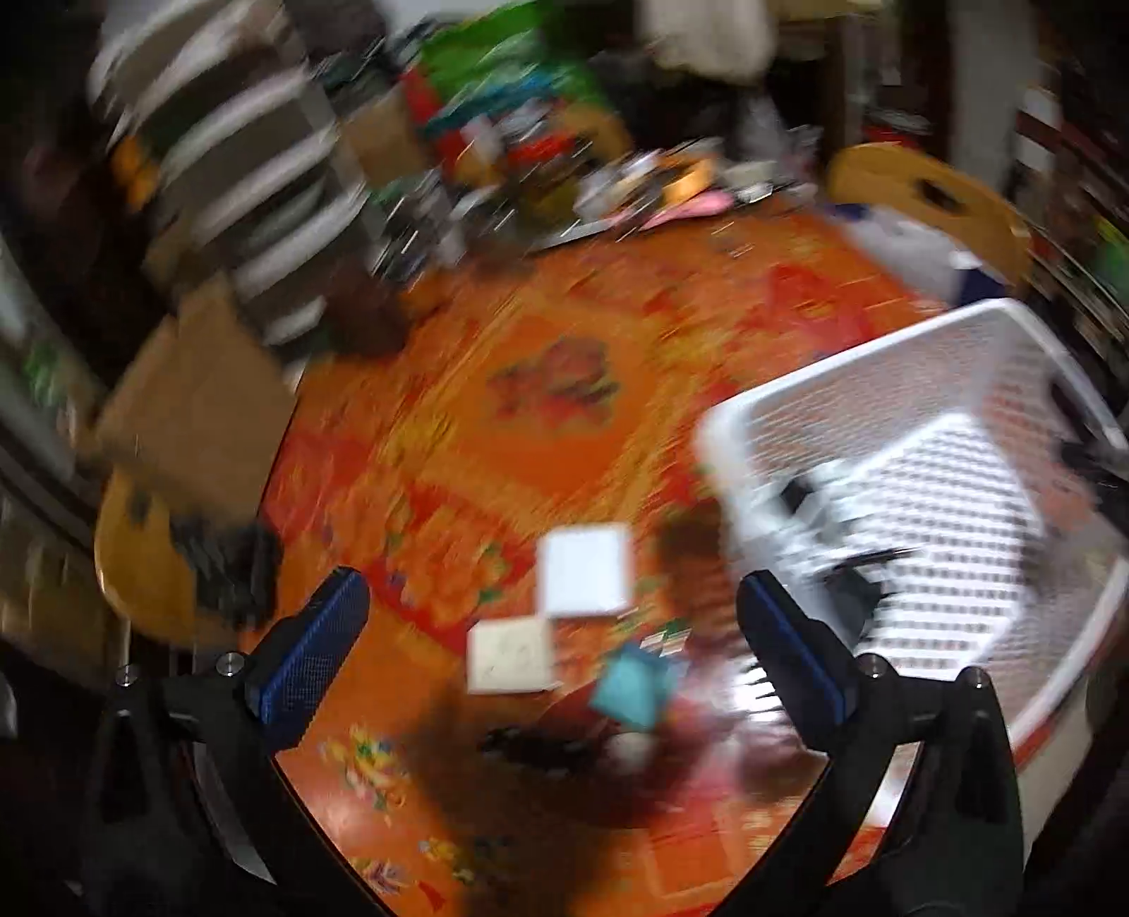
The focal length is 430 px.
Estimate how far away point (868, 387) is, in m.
0.214
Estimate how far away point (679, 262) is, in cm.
48.6
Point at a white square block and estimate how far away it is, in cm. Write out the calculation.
Location: (582, 561)
Edge pixels: (537, 573), (630, 569)
Size in the image = √((630 − 537)² + (573 − 569)²) = 93 px
Actual size ≈ 5.9 cm
Depth = focal length × actual size ÷ size in the image = 430 × 5.9 ÷ 93 = 27.3 cm
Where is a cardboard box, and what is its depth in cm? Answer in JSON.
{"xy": [194, 422], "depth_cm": 32.7}
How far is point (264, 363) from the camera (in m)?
0.446
